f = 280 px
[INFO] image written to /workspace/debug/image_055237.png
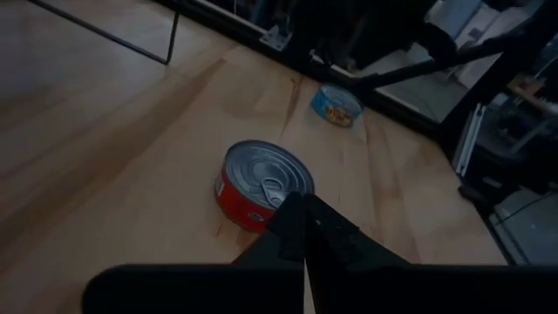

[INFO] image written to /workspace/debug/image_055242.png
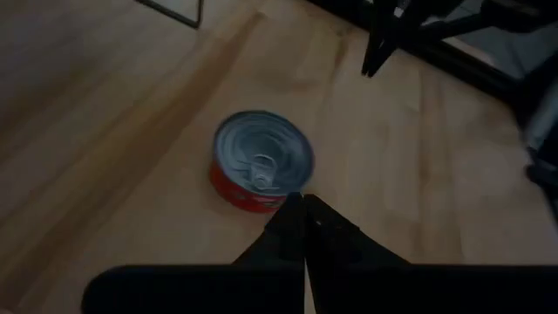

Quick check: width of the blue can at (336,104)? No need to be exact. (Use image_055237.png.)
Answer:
The blue can at (336,104): about 0.08 m.
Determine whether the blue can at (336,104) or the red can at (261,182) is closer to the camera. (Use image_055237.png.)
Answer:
Going with the red can.
